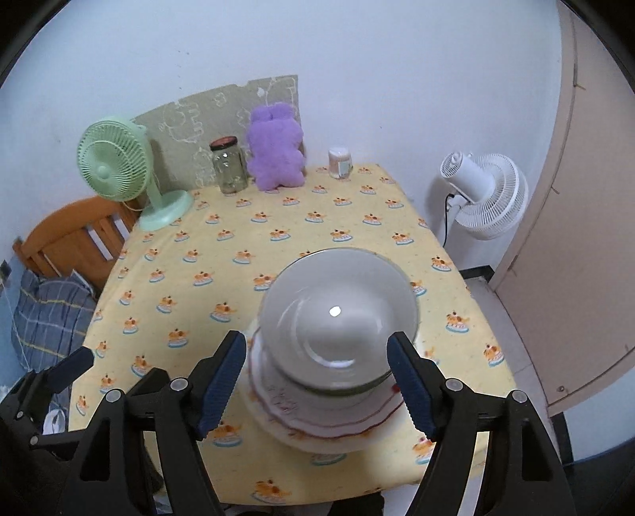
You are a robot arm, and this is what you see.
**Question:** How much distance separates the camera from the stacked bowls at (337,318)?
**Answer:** 0.22 metres

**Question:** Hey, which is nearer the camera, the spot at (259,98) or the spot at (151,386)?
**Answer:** the spot at (151,386)

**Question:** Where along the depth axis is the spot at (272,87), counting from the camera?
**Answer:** 0.48 metres

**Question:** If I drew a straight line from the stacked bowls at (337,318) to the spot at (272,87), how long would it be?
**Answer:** 0.58 metres

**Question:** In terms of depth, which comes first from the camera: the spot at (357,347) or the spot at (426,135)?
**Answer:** the spot at (357,347)

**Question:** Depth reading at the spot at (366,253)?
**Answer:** 0.21 metres

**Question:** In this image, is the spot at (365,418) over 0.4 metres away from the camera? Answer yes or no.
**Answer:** no

